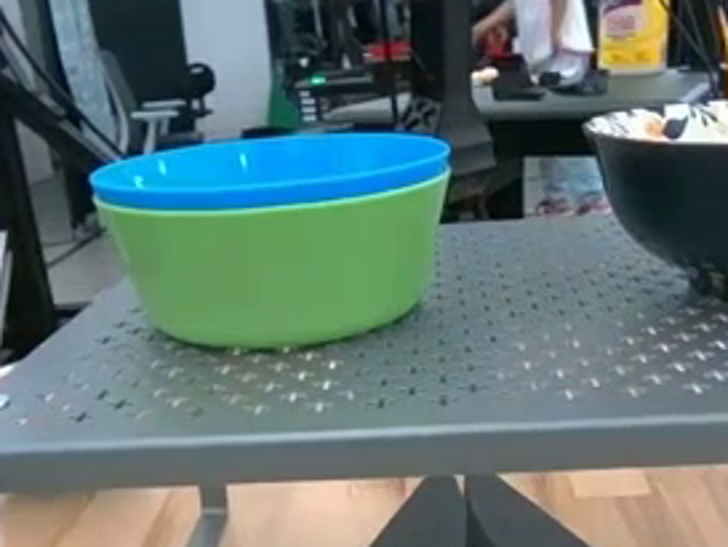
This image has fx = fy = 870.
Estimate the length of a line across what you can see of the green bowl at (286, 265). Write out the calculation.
Real size ≈ 9.3 cm
Edges: (135, 280), (432, 255)
Apparent size = sqrt((432 - 135)^2 + (280 - 255)^2) = 298 px
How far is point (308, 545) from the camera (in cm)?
44.6
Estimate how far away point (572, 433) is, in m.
0.203
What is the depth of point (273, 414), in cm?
22.2
